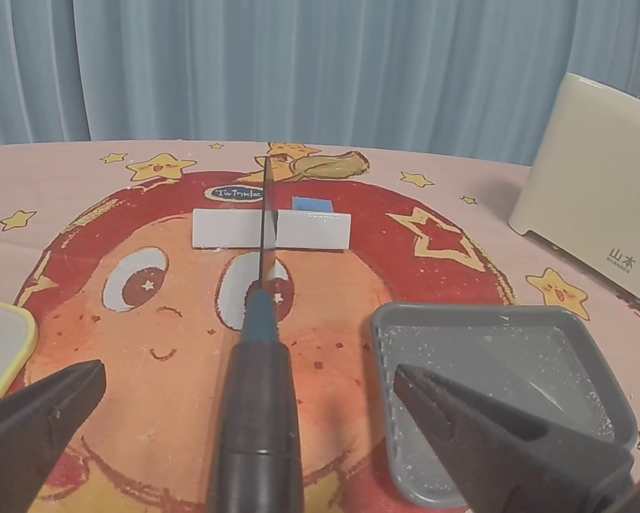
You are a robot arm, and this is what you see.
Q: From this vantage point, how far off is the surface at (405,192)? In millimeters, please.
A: 336mm.
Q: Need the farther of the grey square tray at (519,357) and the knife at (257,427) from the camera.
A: The grey square tray.
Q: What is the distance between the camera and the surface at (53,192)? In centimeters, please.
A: 23.9cm.
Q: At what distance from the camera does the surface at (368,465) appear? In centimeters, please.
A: 12.2cm.
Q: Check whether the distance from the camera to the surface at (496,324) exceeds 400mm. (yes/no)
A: No.
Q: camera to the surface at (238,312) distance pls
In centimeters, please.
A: 17.5cm.
